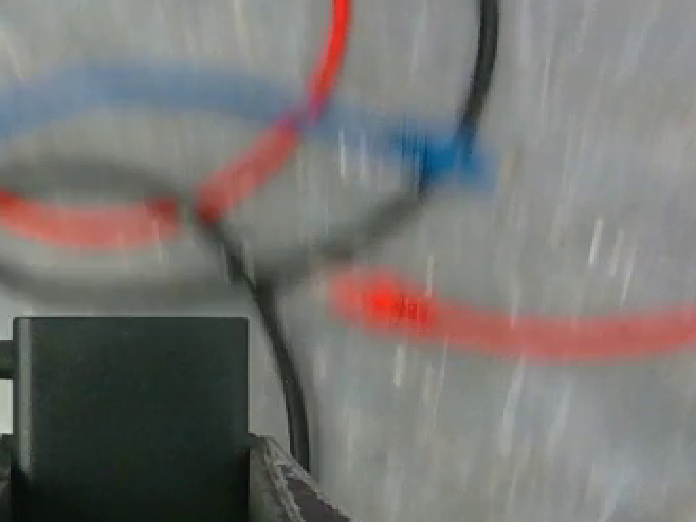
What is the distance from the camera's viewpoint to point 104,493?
0.409ft

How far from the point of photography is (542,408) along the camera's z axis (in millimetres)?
319

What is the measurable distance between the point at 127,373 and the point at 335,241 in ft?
0.667

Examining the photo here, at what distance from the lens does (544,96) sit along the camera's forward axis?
349mm

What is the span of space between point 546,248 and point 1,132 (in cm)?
20.1

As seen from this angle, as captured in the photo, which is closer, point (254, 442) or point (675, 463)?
point (254, 442)

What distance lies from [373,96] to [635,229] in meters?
0.100

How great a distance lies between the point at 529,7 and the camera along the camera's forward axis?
1.174 ft

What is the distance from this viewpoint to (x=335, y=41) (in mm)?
348

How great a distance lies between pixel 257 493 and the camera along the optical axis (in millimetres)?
117

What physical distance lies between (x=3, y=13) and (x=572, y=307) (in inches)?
9.29

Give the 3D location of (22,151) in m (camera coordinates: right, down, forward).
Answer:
(-0.122, -0.042, 0.332)

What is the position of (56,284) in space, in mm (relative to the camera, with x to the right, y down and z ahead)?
(-105, 8, 319)

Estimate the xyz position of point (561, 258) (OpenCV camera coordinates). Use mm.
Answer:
(70, 0, 333)

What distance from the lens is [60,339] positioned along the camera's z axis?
0.419 feet

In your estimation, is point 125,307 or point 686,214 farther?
point 686,214

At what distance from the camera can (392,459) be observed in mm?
310

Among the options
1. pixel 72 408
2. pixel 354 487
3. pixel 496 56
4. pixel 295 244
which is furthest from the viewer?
pixel 496 56

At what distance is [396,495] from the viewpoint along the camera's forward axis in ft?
1.008

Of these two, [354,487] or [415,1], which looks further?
[415,1]

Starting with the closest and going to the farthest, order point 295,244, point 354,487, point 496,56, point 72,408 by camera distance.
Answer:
point 72,408, point 354,487, point 295,244, point 496,56

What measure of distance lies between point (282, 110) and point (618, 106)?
0.115 metres

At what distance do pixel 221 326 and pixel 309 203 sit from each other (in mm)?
201
